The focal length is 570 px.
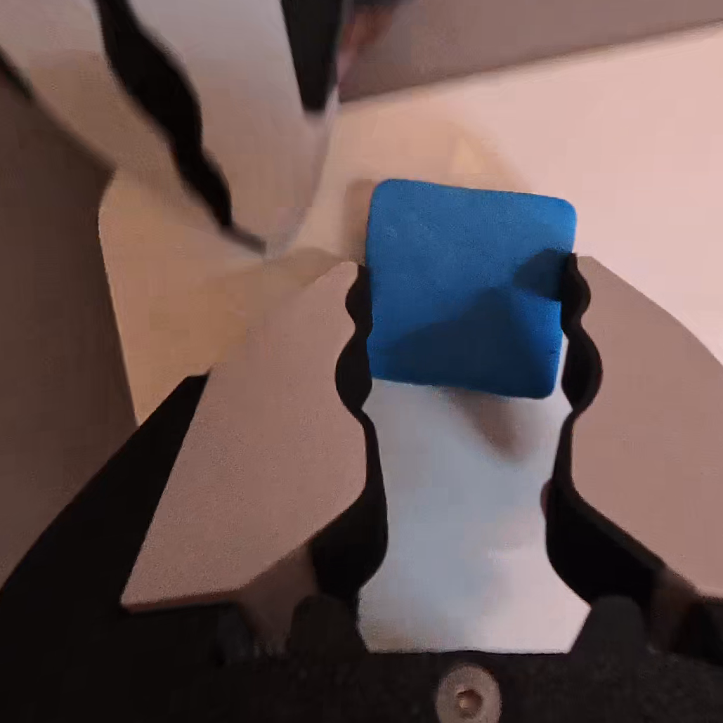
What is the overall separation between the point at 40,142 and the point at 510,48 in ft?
0.46

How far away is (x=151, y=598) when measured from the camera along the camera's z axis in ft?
0.23

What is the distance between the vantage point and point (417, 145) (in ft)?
0.50

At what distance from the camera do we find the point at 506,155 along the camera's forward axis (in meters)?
0.15

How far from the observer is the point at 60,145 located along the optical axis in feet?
0.59

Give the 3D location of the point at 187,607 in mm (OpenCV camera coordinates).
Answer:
(-17, 26, 69)

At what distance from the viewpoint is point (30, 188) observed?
18.4cm

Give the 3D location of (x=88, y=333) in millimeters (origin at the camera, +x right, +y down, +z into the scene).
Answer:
(-76, -11, 185)

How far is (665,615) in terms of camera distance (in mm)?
62

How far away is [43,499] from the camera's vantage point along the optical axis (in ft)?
0.64

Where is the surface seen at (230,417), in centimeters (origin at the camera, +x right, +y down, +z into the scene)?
(-1.8, 0.7, 9.1)

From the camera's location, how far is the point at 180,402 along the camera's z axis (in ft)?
0.31

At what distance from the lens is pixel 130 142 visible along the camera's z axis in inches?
5.10
